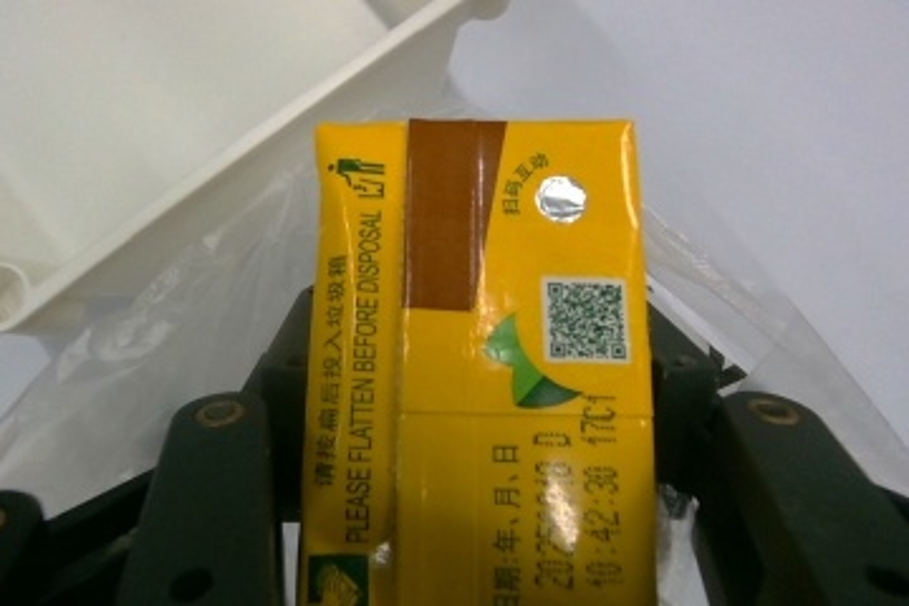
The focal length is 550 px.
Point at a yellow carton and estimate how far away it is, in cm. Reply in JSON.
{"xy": [506, 501], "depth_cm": 6.9}
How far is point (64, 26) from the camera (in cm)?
24.1
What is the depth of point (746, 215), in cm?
23.6
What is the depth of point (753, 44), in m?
0.249
